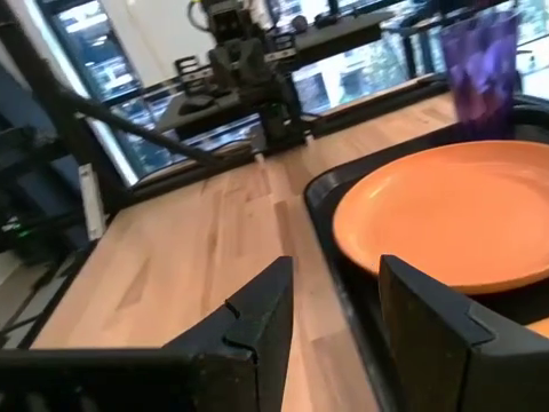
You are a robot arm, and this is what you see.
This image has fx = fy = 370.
Operator: Find the distance between the plate near 482,218 and the camera.
Robot: 36.4 cm
Operator: depth check: the spot at 514,60 vs the spot at 133,73, which is farther
Robot: The spot at 133,73
Operator: How far back from the spot at 454,347 is the spot at 77,56 along the optical axis?
Robot: 317.1 cm
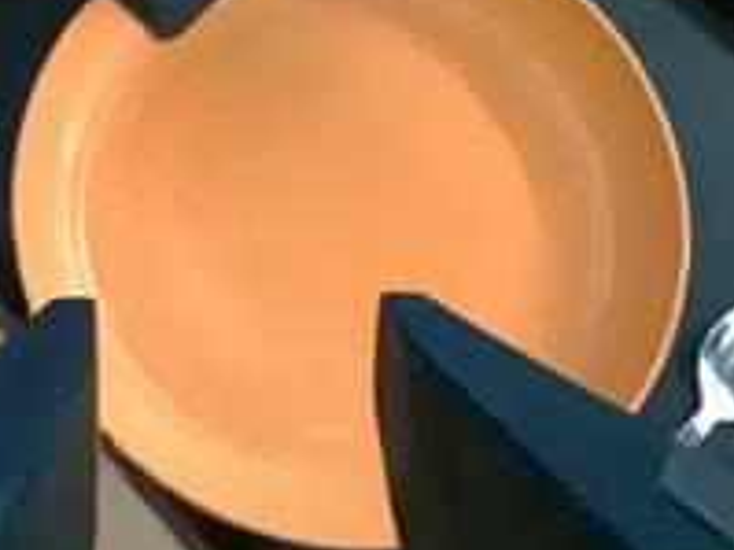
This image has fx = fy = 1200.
Operator: Find the distance between the spot at 400,282 and the camera.
Robot: 50.2 cm
Operator: depth check: the spot at 676,370 vs the spot at 53,459, which is farther
Robot: The spot at 676,370
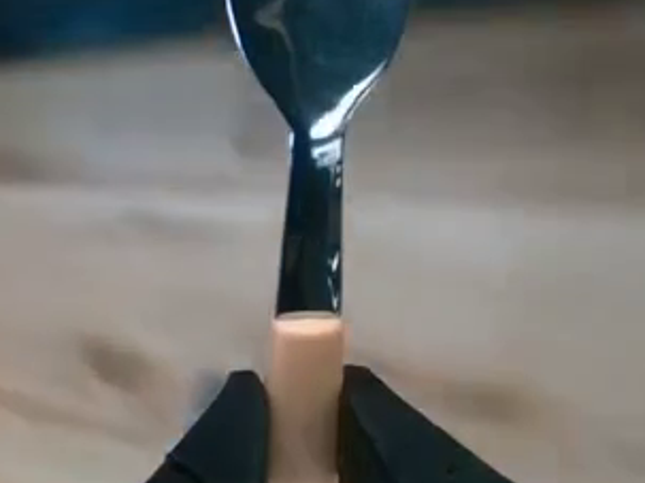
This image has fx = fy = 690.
Operator: Find the distance between the fork near 311,132 and the camera.
Robot: 9.5 cm
Operator: depth check: the spot at 426,109 vs the spot at 41,150, which is farther
Robot: The spot at 41,150
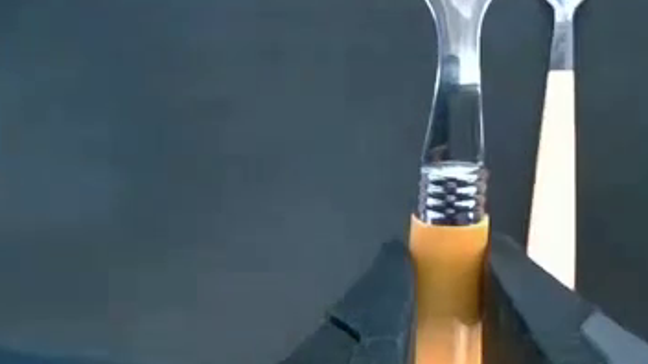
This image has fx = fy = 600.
Operator: Find the distance between the spot at 89,68 and the camera.
Robot: 32.1 cm
Operator: depth check: the fork near 558,107 vs the spoon near 451,52, which is farther
Robot: The fork
